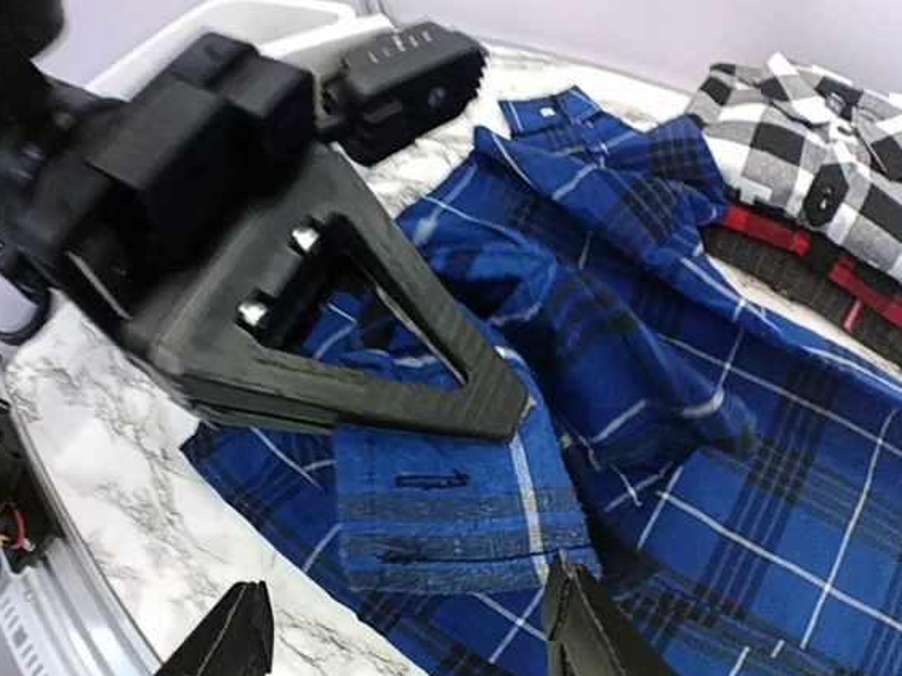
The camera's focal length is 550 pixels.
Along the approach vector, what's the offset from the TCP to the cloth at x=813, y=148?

The cloth at x=813, y=148 is 244 millimeters ahead.

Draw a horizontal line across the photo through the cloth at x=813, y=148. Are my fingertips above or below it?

In the photo, the fingertips are below the cloth at x=813, y=148.

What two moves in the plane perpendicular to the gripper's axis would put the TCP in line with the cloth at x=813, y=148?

The gripper should go 286 millimeters to the right and 73 millimeters up.

